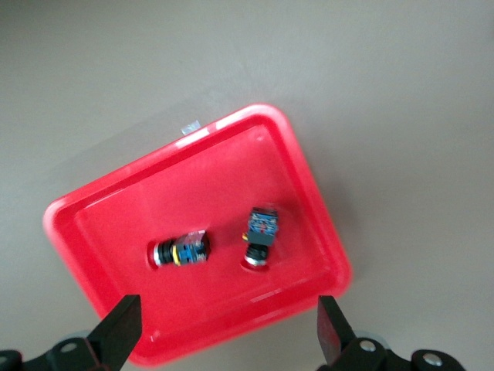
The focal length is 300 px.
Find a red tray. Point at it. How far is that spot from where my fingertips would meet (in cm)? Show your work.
Where the fingertips would meet: at (230, 302), depth: about 16.4 cm
Red tray: at (203, 182), depth: about 38.1 cm
Ahead = object depth - fingertip depth = 38.1 - 16.4 = 21.7 cm
Right of the fingertips: about -4.8 cm
Down from the fingertips: about -7.1 cm
Distance = sqrt(ahead^2 + right^2 + down^2) = sqrt(21.7^2 + (-4.8)^2 + (-7.1)^2) = 23.3 cm
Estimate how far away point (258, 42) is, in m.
0.344
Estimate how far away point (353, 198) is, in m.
0.380
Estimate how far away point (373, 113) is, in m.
0.357
